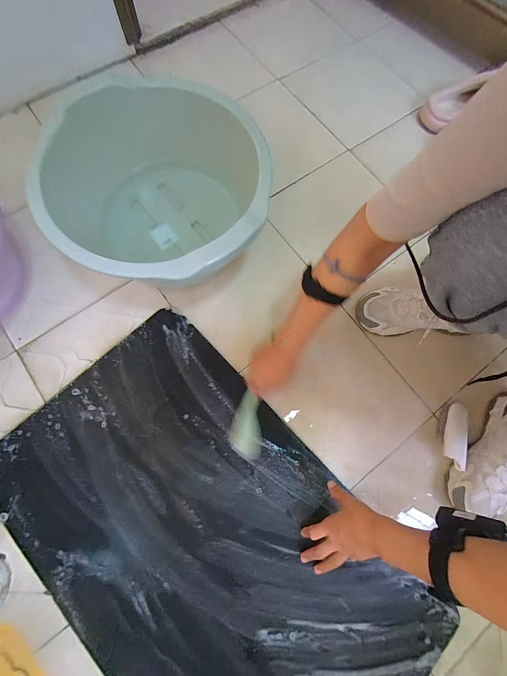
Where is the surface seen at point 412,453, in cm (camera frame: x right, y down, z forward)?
(30.3, 22.0, 50.7)

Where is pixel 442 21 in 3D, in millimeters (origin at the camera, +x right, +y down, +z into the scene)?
(482, -807, 677)

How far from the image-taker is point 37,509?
459 mm

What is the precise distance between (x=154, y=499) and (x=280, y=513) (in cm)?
22.4

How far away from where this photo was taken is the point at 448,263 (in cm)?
24.8

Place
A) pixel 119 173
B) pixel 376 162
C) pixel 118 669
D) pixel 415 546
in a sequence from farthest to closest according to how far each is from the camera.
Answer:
pixel 376 162, pixel 119 173, pixel 118 669, pixel 415 546

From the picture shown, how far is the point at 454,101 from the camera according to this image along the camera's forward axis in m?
0.676

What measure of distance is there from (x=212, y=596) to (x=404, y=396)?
0.492 m

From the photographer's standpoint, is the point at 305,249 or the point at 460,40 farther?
the point at 460,40

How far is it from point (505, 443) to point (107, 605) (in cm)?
70.6

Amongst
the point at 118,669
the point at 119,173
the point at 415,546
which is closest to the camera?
the point at 415,546

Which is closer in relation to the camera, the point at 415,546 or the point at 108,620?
the point at 415,546

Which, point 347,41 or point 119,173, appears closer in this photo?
point 119,173

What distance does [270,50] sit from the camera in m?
0.759

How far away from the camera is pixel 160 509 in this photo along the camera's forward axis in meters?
0.466

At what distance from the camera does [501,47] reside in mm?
747

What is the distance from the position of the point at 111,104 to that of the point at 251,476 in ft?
2.319

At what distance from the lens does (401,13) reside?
626mm

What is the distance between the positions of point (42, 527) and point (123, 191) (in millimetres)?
652

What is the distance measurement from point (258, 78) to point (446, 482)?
1.119 m

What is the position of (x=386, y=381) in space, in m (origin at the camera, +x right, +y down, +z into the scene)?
(0.272, 0.089, 0.544)

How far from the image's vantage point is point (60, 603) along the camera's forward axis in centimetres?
43.2

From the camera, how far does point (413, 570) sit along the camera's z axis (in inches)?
12.63
